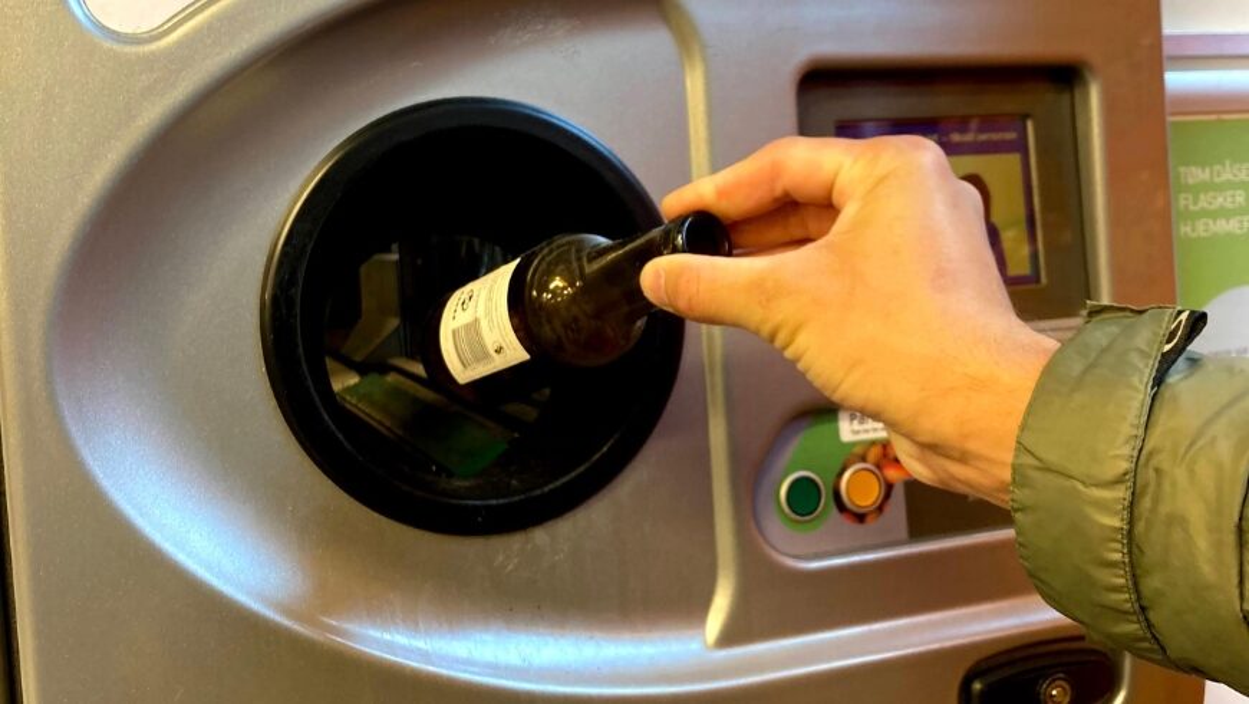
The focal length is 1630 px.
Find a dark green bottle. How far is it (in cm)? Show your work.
Pixel: (557, 302)
Edge pixels: (422, 359), (727, 233)
Size in pixels = sqrt((727 - 422)^2 + (359 - 233)^2) = 330 px
True size ≈ 15.1 cm
Depth = focal length * true size / size in pixels = 1630 * 15.1 / 330 = 74.6 cm
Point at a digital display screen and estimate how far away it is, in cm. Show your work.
Pixel: (988, 173)
Edge pixels: (928, 118), (1041, 279)
Size in pixels = sqrt((1041 - 928)^2 + (279 - 118)^2) = 197 px
True size ≈ 10.5 cm
Depth = focal length * true size / size in pixels = 1630 * 10.5 / 197 = 86.9 cm
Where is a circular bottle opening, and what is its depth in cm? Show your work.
Pixel: (399, 275)
Edge pixels: (429, 102), (477, 533)
Size in pixels = sqrt((477 - 429)^2 + (533 - 102)^2) = 434 px
True size ≈ 21.6 cm
Depth = focal length * true size / size in pixels = 1630 * 21.6 / 434 = 81.1 cm
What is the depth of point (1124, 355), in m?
0.646
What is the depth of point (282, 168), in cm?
74.8
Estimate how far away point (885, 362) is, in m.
0.668
